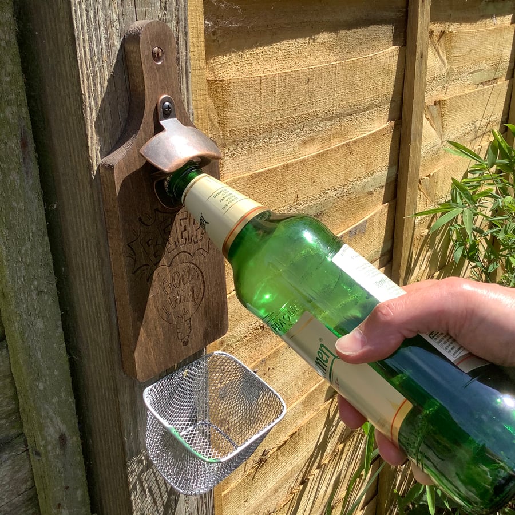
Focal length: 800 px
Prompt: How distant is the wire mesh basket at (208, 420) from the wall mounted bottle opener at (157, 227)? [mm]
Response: 184 millimetres

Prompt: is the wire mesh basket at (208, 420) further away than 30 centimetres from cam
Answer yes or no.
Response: yes

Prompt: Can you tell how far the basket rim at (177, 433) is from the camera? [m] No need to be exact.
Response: 0.57 metres

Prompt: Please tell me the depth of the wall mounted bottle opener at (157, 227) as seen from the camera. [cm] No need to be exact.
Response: 56 centimetres

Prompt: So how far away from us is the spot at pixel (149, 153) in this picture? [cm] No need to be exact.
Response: 52 centimetres

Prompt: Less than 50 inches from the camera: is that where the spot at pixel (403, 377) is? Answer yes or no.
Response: yes

